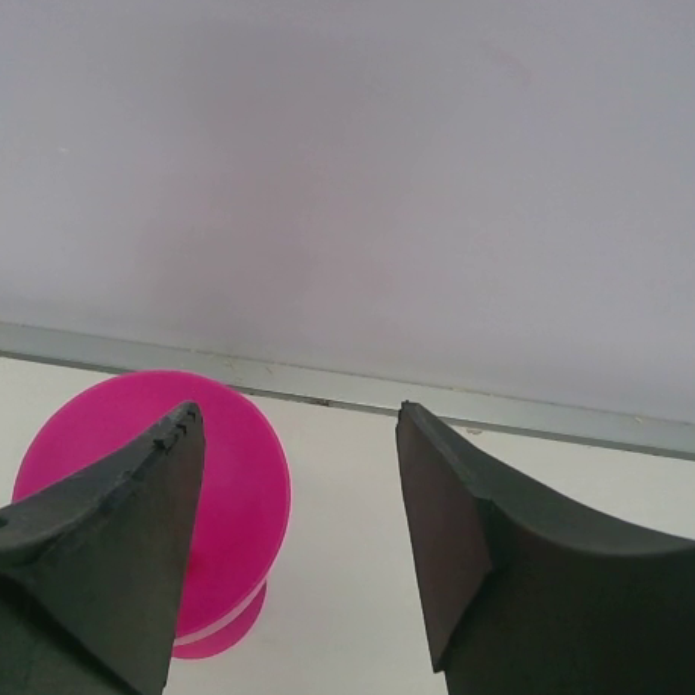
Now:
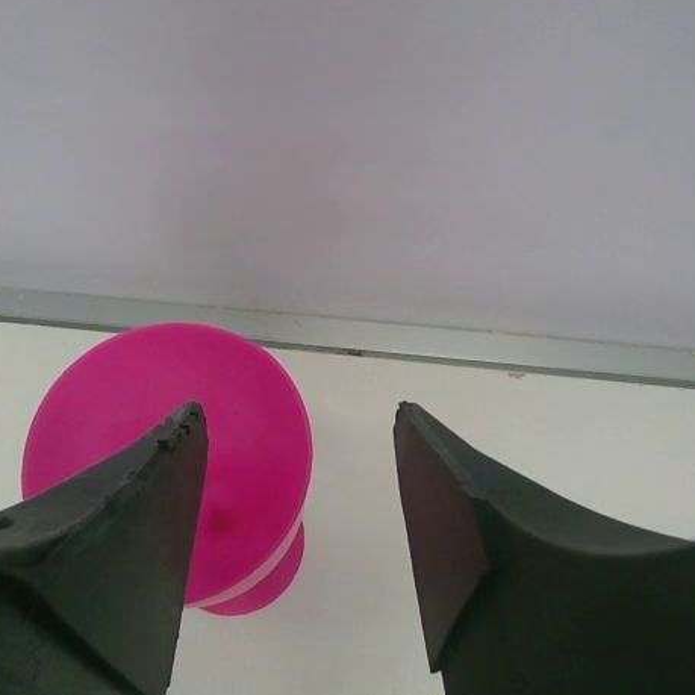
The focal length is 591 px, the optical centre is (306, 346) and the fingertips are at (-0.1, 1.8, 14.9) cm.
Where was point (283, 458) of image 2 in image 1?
[259, 499]
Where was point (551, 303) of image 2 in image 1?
[509, 365]
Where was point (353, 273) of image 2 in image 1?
[326, 326]
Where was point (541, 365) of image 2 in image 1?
[497, 423]
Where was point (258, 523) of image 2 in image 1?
[236, 567]
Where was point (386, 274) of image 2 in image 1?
[357, 330]
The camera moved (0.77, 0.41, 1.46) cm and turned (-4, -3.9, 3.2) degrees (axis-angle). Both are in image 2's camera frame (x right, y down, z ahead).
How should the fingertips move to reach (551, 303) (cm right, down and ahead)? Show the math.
Same point in image 1: (509, 365)
Lens distortion: small
Corrected for the turn = (509, 365) rotated by (4, 3.9, -3.2) degrees = (555, 311)
Disparity in y = 311 - 303 = 8 px, too small to triangulate
Estimated depth: about 35.0 cm
Right of the camera = (x - centre x) * depth / focal length = (551 - 306) * 35.0 / 591 = 14.5 cm
Down from the camera = (y - centre y) * depth / focal length = (303 - 346) * 35.0 / 591 = -2.5 cm
Offset = (right, down, depth) - fingertips = (14.5, -2.5, 35.0) - (-0.1, 1.8, 14.9) = (14.6, -4.3, 20.1) cm
If I closed now, would that point be between the fingertips? no
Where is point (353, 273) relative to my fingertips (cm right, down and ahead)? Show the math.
Same point in image 1: (326, 326)
Lens distortion: small, but the point shifts too little to triangulate reliably
Estimated depth: about 34.4 cm
Right of the camera = (x - centre x) * depth / focal length = (353 - 306) * 34.4 / 591 = 2.7 cm
Down from the camera = (y - centre y) * depth / focal length = (273 - 346) * 34.4 / 591 = -4.2 cm
Offset = (right, down, depth) - fingertips = (2.7, -4.2, 34.4) - (-0.1, 1.8, 14.9) = (2.8, -6.0, 19.5) cm
If I closed now, would that point be between the fingertips? no
